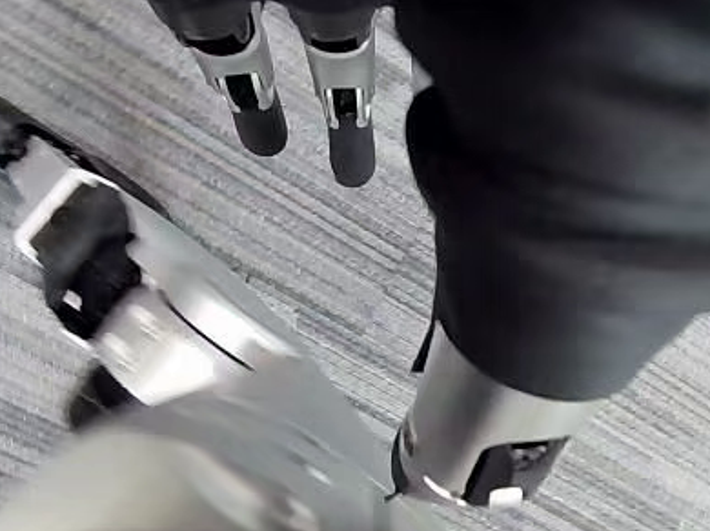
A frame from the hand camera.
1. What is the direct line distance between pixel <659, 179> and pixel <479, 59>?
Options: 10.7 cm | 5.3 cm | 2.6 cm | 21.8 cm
2.6 cm
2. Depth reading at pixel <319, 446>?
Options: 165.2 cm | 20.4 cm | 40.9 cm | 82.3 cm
20.4 cm
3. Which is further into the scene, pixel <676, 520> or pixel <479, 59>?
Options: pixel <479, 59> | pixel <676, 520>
pixel <676, 520>
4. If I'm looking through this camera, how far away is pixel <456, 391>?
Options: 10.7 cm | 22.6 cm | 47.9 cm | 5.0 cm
10.7 cm
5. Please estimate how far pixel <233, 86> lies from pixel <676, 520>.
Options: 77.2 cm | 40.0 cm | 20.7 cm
77.2 cm
